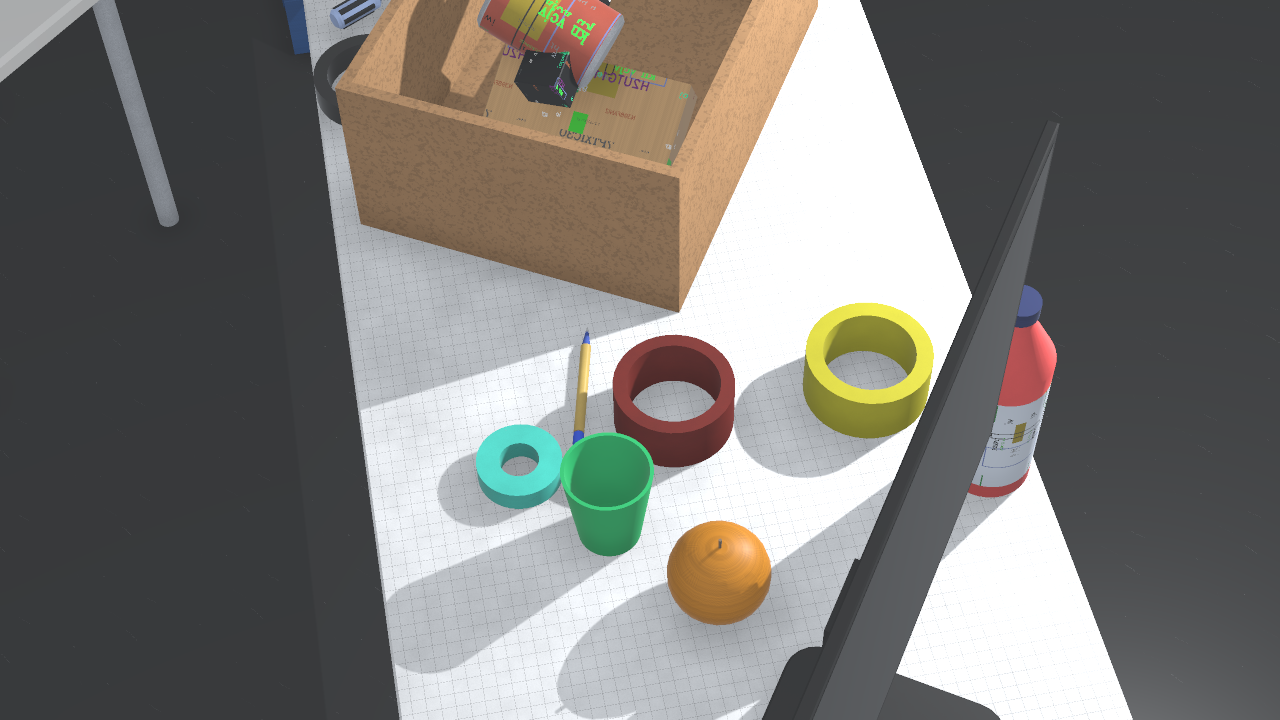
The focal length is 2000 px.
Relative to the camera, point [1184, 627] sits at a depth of 2.39 metres.
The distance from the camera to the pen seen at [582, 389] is 1.65 metres.
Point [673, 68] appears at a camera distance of 1.88 metres.
